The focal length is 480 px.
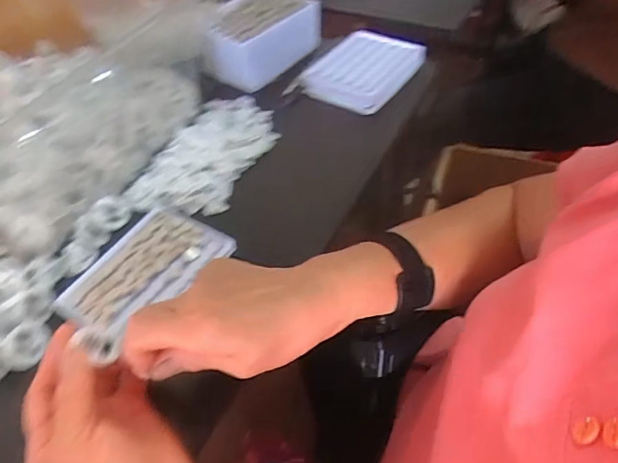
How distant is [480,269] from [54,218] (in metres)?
0.378

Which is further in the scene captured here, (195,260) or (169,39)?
(169,39)

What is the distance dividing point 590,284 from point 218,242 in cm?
29.9

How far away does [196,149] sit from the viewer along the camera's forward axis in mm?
511

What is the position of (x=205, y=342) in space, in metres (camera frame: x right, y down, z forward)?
(-0.062, 0.067, 0.289)

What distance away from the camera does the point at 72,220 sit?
454 mm

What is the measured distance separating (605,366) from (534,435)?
0.045 meters

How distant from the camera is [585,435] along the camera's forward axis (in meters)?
0.207

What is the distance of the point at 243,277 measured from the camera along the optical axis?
318 millimetres

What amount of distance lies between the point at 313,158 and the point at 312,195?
0.141 ft

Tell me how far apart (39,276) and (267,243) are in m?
0.232

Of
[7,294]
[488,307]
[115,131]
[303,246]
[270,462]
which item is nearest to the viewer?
[488,307]

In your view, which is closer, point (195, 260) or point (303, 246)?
point (195, 260)

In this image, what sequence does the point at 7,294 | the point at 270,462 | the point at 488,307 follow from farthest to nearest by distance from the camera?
the point at 270,462
the point at 7,294
the point at 488,307

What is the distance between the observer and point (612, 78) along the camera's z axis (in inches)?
39.19

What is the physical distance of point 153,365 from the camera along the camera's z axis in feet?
1.031

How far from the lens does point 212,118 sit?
0.563 metres

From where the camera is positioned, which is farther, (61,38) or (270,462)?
(270,462)

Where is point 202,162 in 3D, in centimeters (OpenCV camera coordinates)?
(-11.2, -7.3, 50.7)

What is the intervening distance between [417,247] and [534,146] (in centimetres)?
81.3

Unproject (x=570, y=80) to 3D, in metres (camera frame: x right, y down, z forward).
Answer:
(0.540, -0.312, 0.998)

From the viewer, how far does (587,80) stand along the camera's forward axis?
39.41 inches

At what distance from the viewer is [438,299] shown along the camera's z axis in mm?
365
